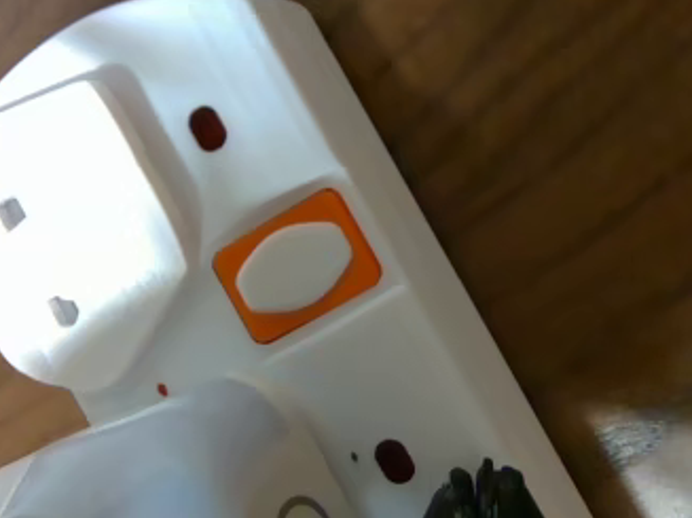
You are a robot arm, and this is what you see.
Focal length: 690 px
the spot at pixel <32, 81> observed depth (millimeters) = 113
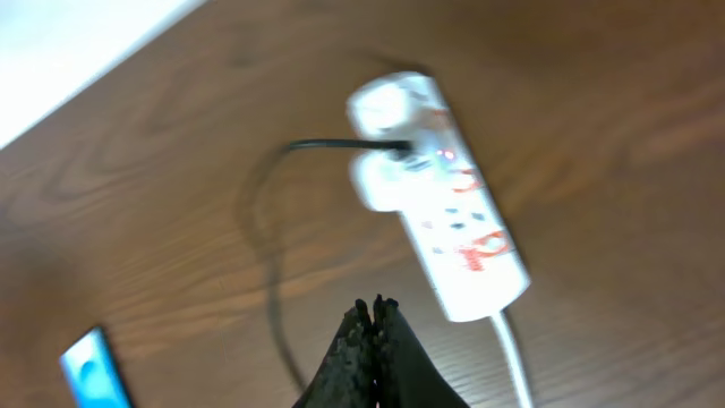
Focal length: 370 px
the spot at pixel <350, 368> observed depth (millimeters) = 66
